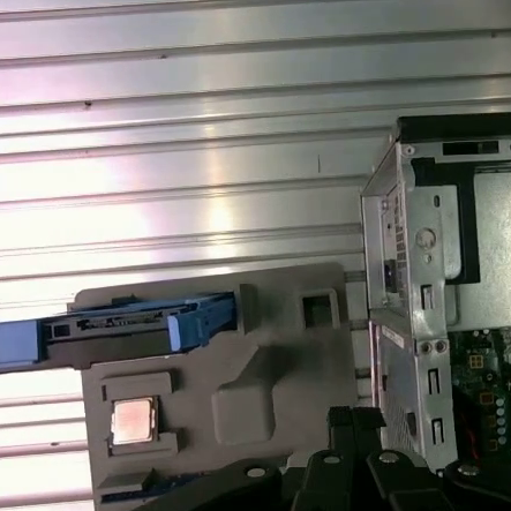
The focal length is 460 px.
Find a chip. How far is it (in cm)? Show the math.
Location: (134, 414)
Edges: (111, 423), (155, 418)
Size in the image = sqrt((155 - 111)**2 + (423 - 418)**2) = 44 px
Physical size ~ 3.4 cm
Distance from the camera = focal length * physical size / size in the image = 460 * 3.4 / 44 = 35.5 cm
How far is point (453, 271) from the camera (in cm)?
21.0
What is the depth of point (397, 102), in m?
0.39
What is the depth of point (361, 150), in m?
0.39
